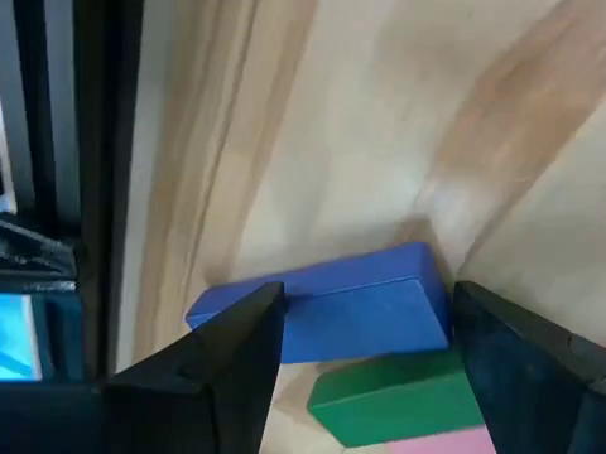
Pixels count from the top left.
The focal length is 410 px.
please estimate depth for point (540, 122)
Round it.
roughly 3 inches
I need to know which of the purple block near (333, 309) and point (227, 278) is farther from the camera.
point (227, 278)
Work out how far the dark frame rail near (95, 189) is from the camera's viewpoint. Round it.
roughly 5 inches
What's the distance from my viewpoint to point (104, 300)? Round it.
roughly 6 inches
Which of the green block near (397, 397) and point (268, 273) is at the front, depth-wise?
the green block near (397, 397)
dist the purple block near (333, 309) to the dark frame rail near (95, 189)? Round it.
roughly 3 inches
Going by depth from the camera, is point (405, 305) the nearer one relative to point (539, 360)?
no
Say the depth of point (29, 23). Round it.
roughly 4 inches
